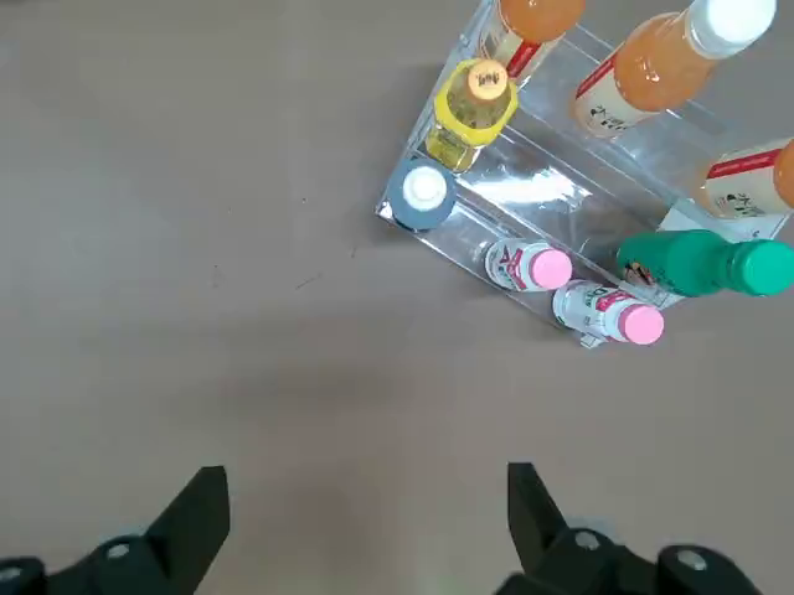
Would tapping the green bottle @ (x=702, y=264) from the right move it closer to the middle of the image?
yes

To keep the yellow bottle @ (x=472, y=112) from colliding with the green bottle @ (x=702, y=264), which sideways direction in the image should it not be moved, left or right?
right

